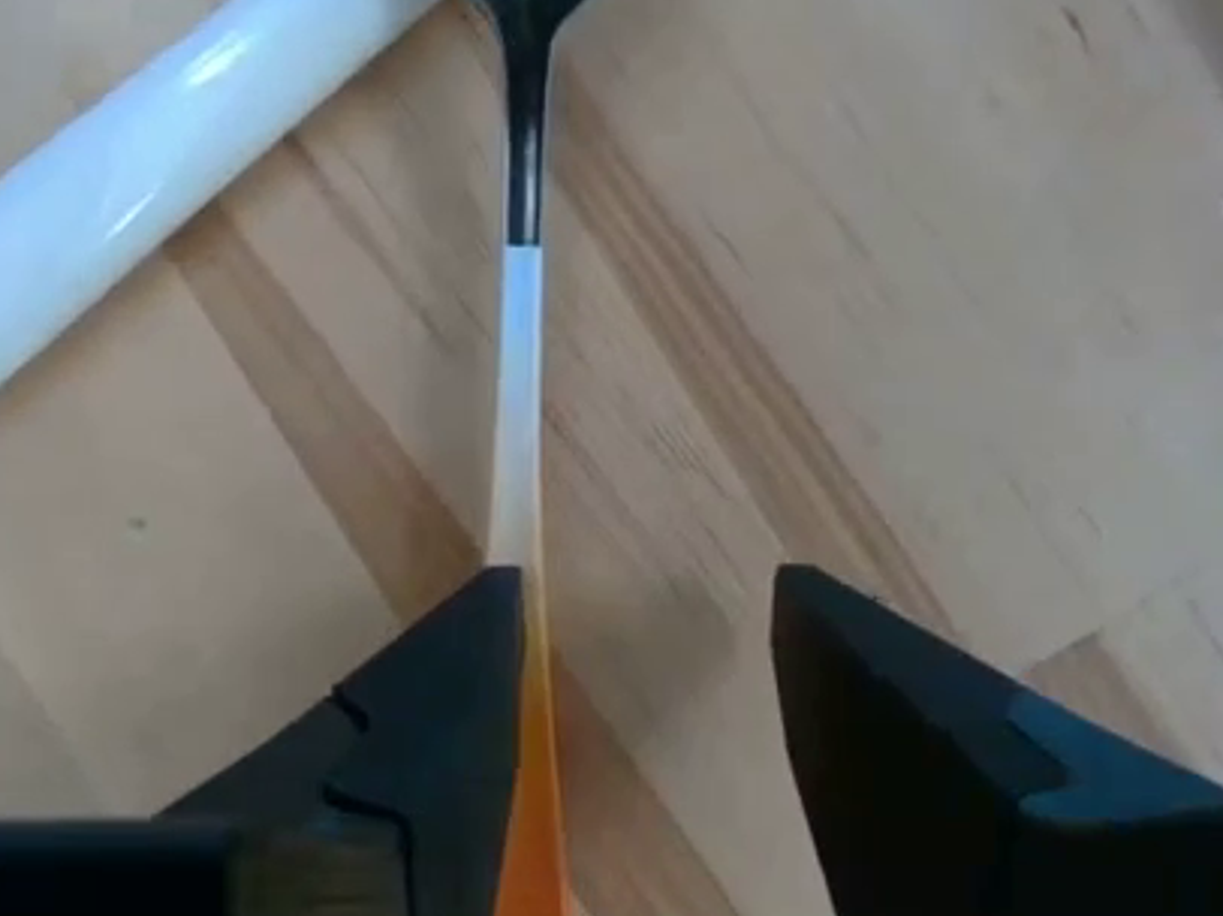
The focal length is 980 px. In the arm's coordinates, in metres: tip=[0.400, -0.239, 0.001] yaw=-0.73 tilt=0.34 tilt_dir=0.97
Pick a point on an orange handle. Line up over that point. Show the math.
Orange handle: at (531, 881)
Spot straight below the gripper: (647, 598)
Error right in the picture ≈ -0.013 m
Error up in the picture ≈ -0.033 m
Picture right, in the arm's axes = (cos(yaw), sin(yaw)) = (cos(-0.73), sin(-0.73)) = (0.745, -0.667)
Picture up, in the arm's axes = (-sin(yaw), cos(yaw)) = (0.667, 0.745)
Move = error right × picture right + error up × picture up = -0.013 × (0.745, -0.667) + (-0.033) × (0.667, 0.745) = (-0.032, -0.016) m
Target = tip + move = (0.400, -0.239) + (-0.032, -0.016) = (0.368, -0.255) m
Distance to move = √((-0.032)² + (-0.016)²) = 0.036 m
Lined up already (within 0.02 m)? 0.036 ≥ 0.02, so no
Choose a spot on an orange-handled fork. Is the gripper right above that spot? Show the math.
Orange-handled fork: at (519, 414)
Spot straight below the gripper: (647, 598)
Error right in the picture ≈ -0.015 m
Error up in the picture ≈ 0.021 m
Picture right, in the arm's axes = (cos(yaw), sin(yaw)) = (cos(-0.73), sin(-0.73)) = (0.745, -0.667)
Picture up, in the arm's axes = (-sin(yaw), cos(yaw)) = (0.667, 0.745)
Move = error right × picture right + error up × picture up = -0.015 × (0.745, -0.667) + 0.021 × (0.667, 0.745) = (0.003, 0.026) m
Target = tip + move = (0.400, -0.239) + (0.003, 0.026) = (0.403, -0.213) m
Distance to move = √(0.003² + 0.026²) = 0.026 m
Lined up (within 0.02 m)? 0.026 ≥ 0.02, so no
